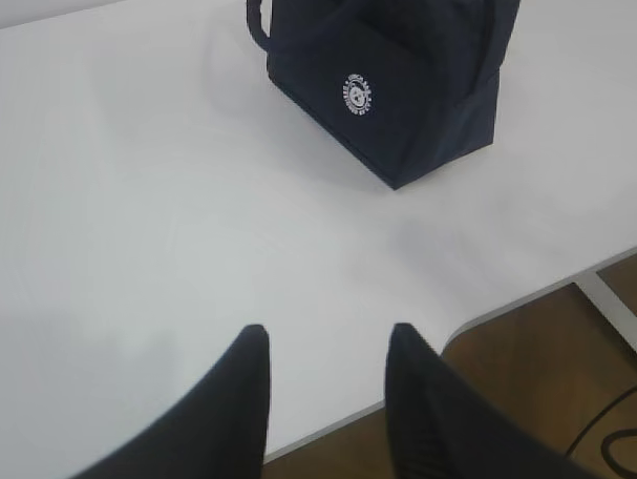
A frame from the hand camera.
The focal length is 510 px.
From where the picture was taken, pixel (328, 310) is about 39.7 cm away.
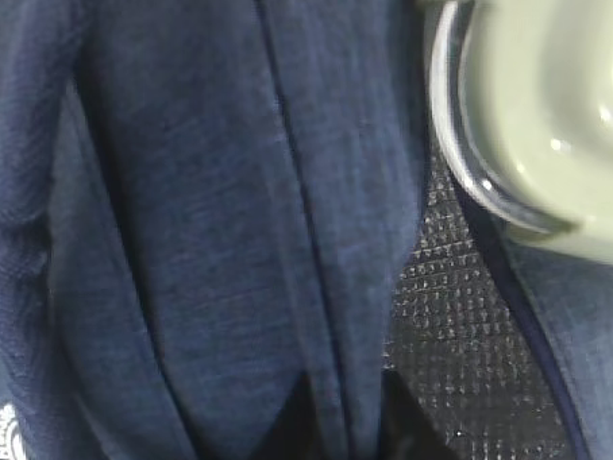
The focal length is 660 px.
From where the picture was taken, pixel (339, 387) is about 9.3 cm away.
